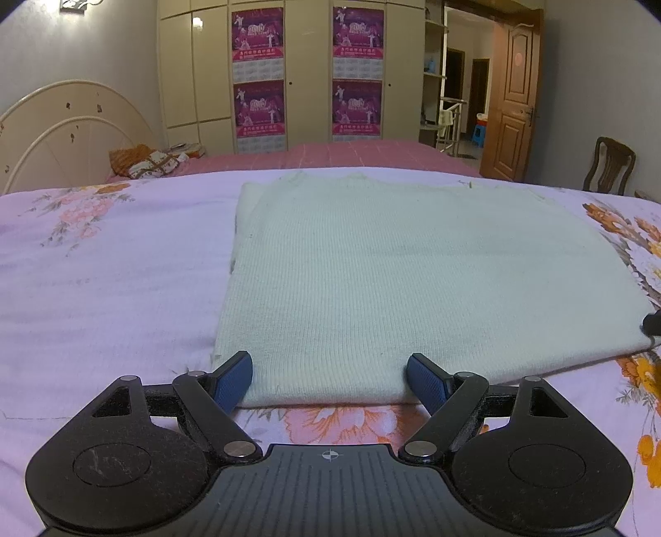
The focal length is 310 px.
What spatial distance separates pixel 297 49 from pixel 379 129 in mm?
922

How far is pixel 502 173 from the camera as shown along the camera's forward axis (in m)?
2.752

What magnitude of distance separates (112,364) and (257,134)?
237.1cm

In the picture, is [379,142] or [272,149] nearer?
[379,142]

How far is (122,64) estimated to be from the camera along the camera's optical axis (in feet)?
4.018

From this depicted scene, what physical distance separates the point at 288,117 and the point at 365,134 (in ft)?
2.026

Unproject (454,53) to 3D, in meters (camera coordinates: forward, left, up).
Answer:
(3.834, -2.105, 3.852)

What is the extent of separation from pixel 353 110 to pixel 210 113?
3.611 ft

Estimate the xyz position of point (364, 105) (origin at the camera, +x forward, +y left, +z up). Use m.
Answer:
(2.137, -0.277, 1.384)

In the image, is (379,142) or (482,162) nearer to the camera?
(379,142)

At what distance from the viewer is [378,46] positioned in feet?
6.046

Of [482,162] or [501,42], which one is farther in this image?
[482,162]

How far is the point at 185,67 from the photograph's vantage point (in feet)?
5.721

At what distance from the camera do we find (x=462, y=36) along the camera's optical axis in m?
3.591

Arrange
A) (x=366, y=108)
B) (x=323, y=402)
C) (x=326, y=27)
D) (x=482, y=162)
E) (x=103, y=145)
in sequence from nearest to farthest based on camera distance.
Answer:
(x=323, y=402), (x=103, y=145), (x=326, y=27), (x=366, y=108), (x=482, y=162)

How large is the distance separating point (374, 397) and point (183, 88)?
2.547 metres

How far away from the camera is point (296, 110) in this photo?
2.098 meters

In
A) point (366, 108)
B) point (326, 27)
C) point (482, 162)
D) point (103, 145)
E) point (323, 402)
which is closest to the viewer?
point (323, 402)

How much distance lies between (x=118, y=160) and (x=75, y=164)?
0.335 meters

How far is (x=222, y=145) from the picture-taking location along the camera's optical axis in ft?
7.107

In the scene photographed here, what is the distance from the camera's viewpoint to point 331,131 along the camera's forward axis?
7.307 ft

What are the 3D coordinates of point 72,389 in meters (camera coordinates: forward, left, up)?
(0.140, 0.163, -0.067)

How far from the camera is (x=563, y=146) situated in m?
2.005
